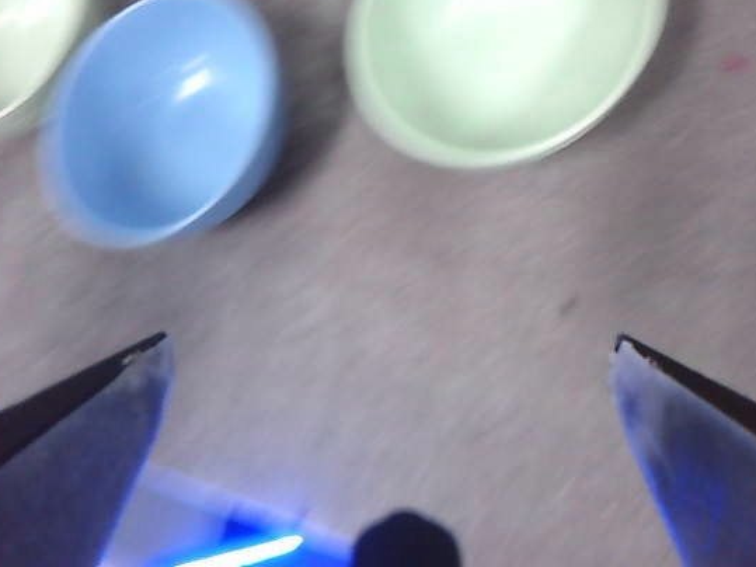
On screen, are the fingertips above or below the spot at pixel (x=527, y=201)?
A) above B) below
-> B
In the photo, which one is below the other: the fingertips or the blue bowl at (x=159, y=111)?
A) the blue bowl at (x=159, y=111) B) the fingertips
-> B
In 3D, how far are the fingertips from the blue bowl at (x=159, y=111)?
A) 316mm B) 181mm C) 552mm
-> A
